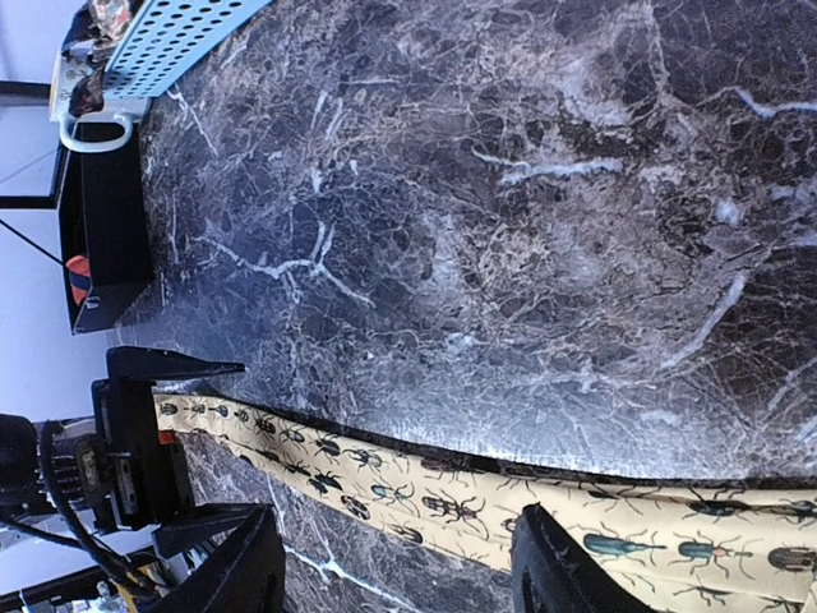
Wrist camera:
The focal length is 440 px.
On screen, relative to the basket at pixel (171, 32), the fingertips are lower.
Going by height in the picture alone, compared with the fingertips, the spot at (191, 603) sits lower.
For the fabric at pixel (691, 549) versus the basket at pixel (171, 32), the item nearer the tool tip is the fabric.
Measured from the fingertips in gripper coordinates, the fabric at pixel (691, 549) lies 10.6 cm right, 4.2 cm down and 0.6 cm forward.
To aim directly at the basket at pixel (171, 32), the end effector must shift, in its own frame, up.
